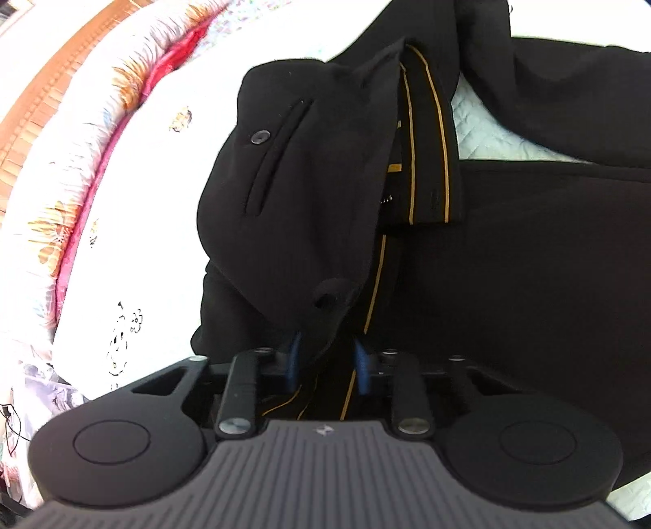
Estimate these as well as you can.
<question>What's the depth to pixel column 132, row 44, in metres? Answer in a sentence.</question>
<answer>The estimated depth of pixel column 132, row 44 from the camera is 0.622 metres.</answer>
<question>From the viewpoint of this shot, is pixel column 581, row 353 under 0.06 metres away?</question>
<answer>no</answer>
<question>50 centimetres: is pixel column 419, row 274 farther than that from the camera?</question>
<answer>no</answer>
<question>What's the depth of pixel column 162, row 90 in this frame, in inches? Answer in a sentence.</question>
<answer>From where the picture was taken, pixel column 162, row 90 is about 27.0 inches away.</answer>
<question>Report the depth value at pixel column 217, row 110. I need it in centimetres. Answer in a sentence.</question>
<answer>From the lens, pixel column 217, row 110 is about 45.4 centimetres away.</answer>
